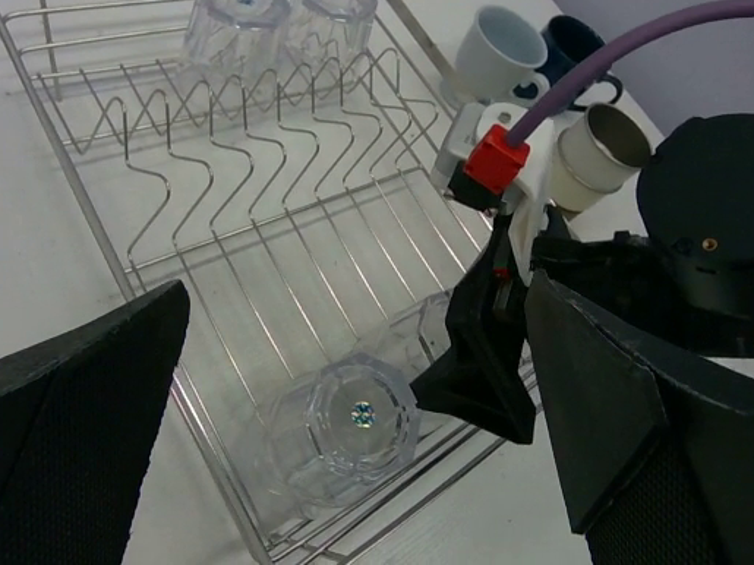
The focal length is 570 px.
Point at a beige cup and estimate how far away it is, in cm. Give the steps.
Pixel: (593, 177)
Edges: (564, 130), (619, 187)
Size in pixels = √((619 - 564)² + (187 - 130)²) = 79 px
True size ≈ 7.3 cm
Distance = focal length · true size / size in pixels = 570 · 7.3 / 79 = 52.7 cm
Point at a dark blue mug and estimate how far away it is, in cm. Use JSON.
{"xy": [571, 41], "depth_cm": 68.4}
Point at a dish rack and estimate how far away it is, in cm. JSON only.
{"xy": [278, 192], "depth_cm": 48.2}
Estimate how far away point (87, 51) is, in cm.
47.5
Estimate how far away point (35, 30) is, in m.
0.466
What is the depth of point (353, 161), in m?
0.532
